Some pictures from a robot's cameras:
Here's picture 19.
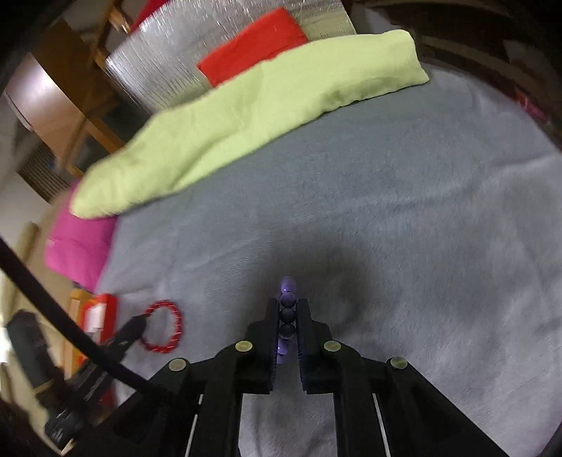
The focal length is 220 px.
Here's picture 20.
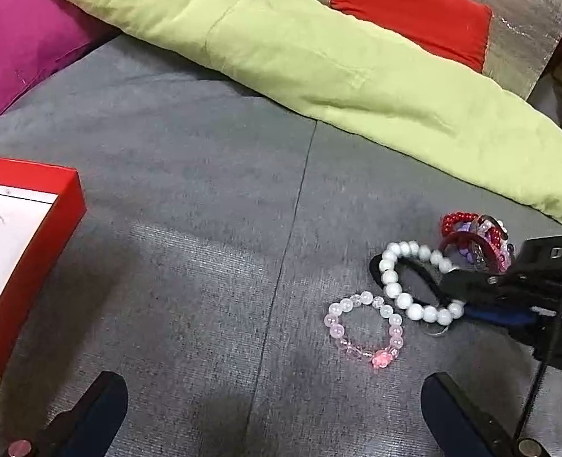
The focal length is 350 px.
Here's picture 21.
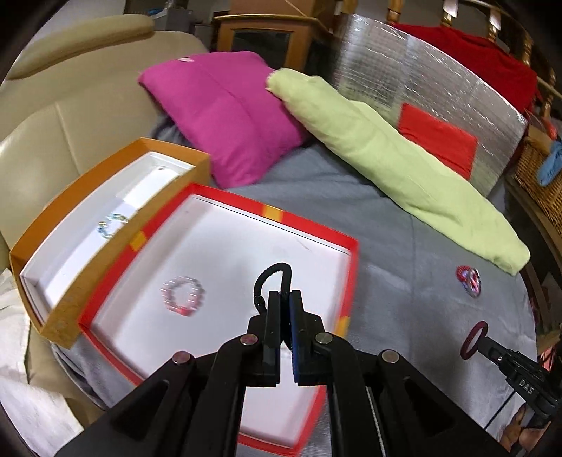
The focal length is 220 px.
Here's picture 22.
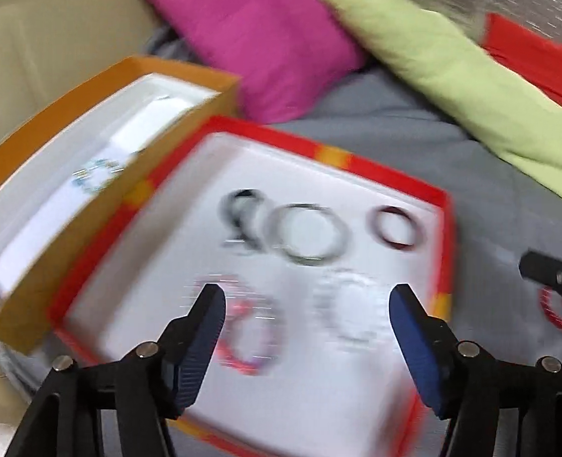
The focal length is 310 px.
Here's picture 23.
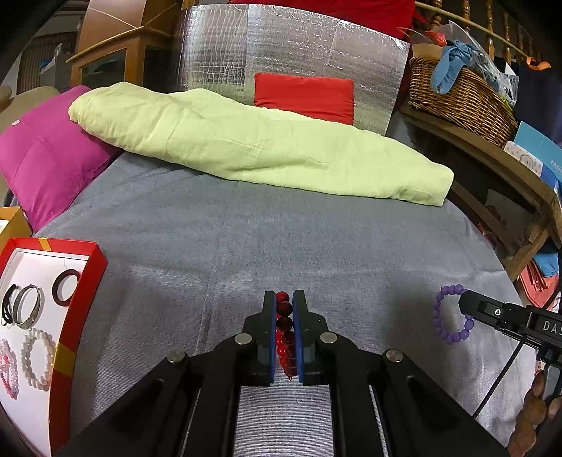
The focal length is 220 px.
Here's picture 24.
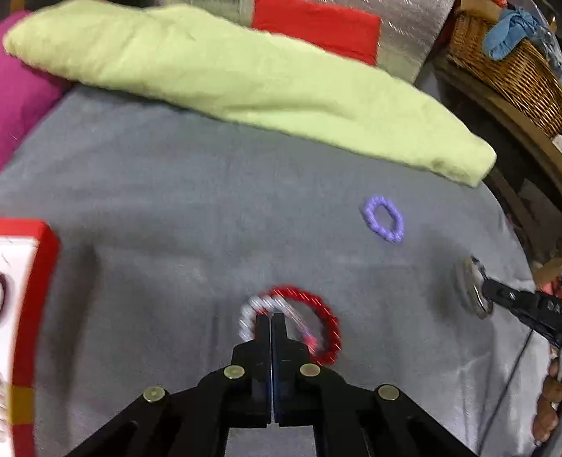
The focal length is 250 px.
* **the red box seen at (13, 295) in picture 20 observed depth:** 119 mm
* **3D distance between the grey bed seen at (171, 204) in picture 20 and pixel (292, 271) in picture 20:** 89 mm
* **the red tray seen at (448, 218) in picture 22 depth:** 249 mm
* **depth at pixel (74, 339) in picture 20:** 137 mm
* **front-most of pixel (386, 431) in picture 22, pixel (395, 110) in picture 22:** pixel (386, 431) in picture 22
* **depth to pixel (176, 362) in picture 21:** 64 mm
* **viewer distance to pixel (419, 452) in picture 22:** 155 mm
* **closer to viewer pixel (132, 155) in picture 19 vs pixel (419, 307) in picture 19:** pixel (419, 307) in picture 19
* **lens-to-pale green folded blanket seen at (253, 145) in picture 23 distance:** 334 mm
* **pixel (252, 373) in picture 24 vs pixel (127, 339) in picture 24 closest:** pixel (252, 373) in picture 24
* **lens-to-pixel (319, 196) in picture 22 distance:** 288 mm
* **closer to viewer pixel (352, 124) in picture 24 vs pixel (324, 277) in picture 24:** pixel (324, 277) in picture 24
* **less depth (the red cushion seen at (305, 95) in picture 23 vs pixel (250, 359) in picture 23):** pixel (250, 359) in picture 23
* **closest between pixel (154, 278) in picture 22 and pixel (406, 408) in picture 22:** pixel (406, 408) in picture 22
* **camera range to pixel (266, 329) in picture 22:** 209 mm
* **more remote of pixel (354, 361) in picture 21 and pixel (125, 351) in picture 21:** pixel (125, 351) in picture 21
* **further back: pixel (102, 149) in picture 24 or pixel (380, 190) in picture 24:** pixel (380, 190) in picture 24
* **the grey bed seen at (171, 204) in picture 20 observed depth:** 216 mm
